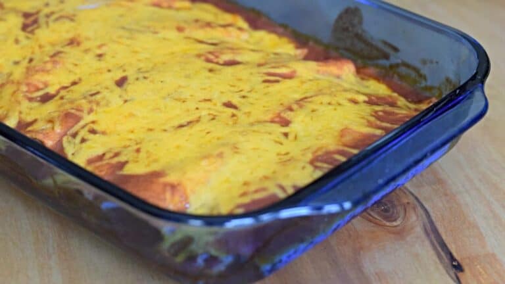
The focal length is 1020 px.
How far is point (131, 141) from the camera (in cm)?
70.7
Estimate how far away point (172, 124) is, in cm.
72.5
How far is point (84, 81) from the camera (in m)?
0.782
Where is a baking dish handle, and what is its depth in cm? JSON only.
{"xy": [394, 161], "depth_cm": 62.4}
